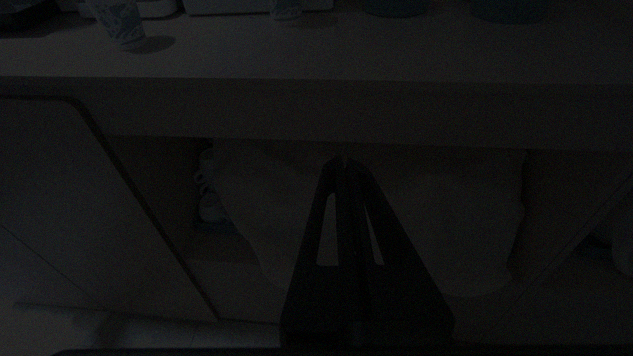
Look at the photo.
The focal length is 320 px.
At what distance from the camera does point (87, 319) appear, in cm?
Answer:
About 111.1 cm from the camera.
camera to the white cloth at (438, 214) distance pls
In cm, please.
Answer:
Looks like 68.4 cm.
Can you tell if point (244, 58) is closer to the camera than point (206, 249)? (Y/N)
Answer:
Y
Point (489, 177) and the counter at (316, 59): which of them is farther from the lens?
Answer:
I think point (489, 177).
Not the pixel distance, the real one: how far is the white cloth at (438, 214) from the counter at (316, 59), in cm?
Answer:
42.5 cm or so.
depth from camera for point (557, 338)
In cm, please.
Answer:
Somewhere near 86.3 cm.
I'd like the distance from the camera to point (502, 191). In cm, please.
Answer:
Estimated at 68.3 cm.
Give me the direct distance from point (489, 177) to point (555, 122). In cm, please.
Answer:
Close to 28.1 cm.
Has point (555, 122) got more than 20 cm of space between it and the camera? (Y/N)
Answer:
Y
